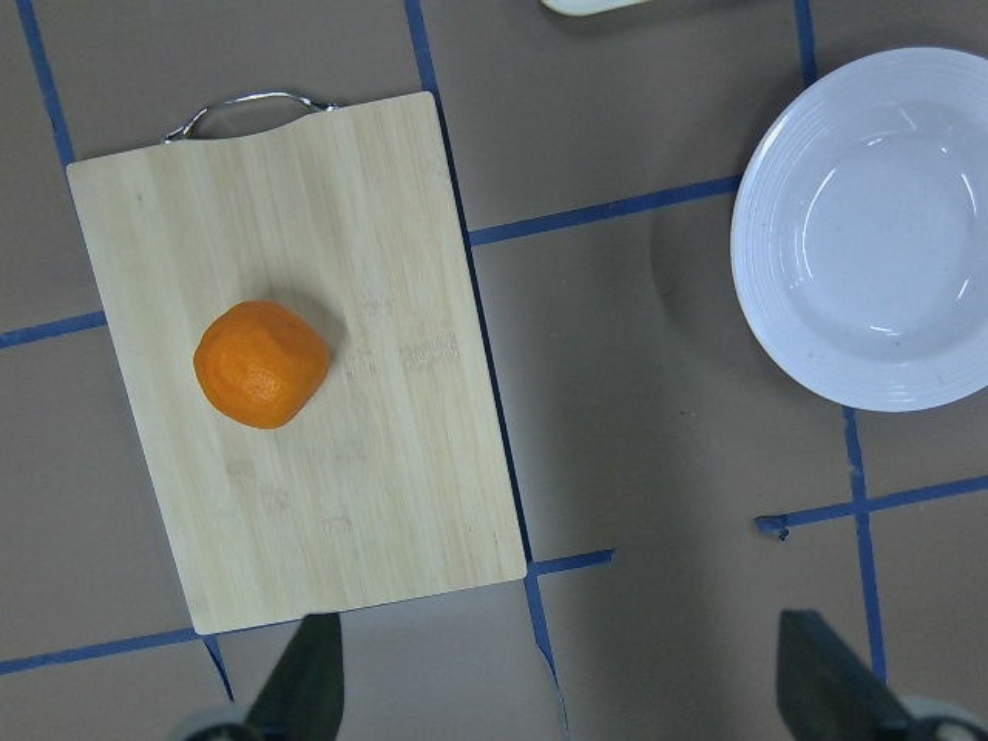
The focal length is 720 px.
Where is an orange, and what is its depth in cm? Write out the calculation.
Pixel: (263, 362)
Edge pixels: (211, 324), (305, 402)
Apparent span = √((305 - 211)² + (402 - 324)²) = 122 px
Physical span ≈ 7.1 cm
Distance from the camera = focal length × physical span / apparent span = 720 × 7.1 / 122 = 41.9 cm
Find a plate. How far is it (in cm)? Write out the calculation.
Pixel: (859, 230)
Edge pixels: (859, 60), (859, 406)
Apparent span = 406 - 60 = 346 px
Physical span ≈ 21.3 cm
Distance from the camera = focal length × physical span / apparent span = 720 × 21.3 / 346 = 44.3 cm
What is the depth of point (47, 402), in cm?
49.4
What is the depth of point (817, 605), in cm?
52.3
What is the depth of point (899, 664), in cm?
53.1
